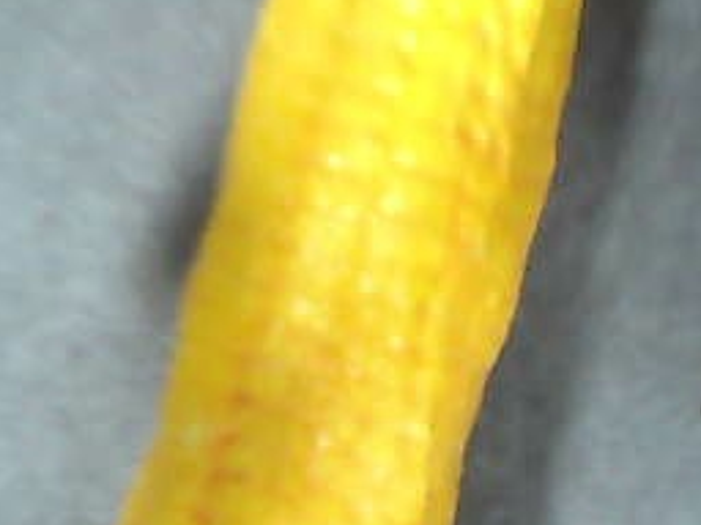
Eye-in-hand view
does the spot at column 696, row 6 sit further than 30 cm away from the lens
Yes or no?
no
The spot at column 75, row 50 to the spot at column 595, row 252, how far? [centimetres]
Around 7.5 cm, point to point.
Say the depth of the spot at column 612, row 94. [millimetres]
Roughly 153 mm.
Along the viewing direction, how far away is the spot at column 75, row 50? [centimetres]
The camera is 16.7 cm from the spot at column 75, row 50.
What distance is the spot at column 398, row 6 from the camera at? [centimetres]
That's 12.2 cm.
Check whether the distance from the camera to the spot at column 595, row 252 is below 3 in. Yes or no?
no
